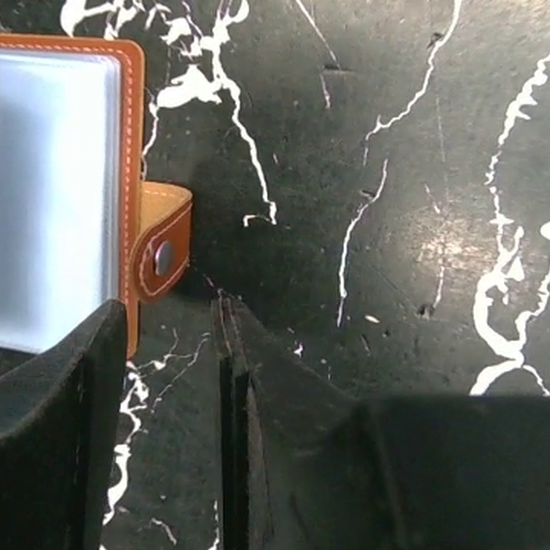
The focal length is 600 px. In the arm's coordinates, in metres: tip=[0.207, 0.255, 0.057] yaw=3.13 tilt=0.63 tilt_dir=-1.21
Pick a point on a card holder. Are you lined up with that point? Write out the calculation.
Card holder: pixel (43, 222)
Where the gripper would land if lowered vertically: (208, 254)
Offset right in the picture ≈ -0.023 m
Offset up in the picture ≈ 0.025 m
Picture right, in the arm's axes = (cos(yaw), sin(yaw)) = (cos(3.13), sin(3.13)) = (-1.000, 0.012)
Picture up, in the arm's axes = (-sin(yaw), cos(yaw)) = (-0.012, -1.000)
Move = offset right * picture right + offset up * picture up = -0.023 * (-1.000, 0.012) + 0.025 * (-0.012, -1.000) = (0.023, -0.025) m
New position = tip + move = (0.207, 0.255) + (0.023, -0.025) = (0.230, 0.230) m
Length of the move = sqrt(0.023^2 + (-0.025)^2) = 0.034 m
Lined up (within 0.02 m)? 0.034 >= 0.02, so no
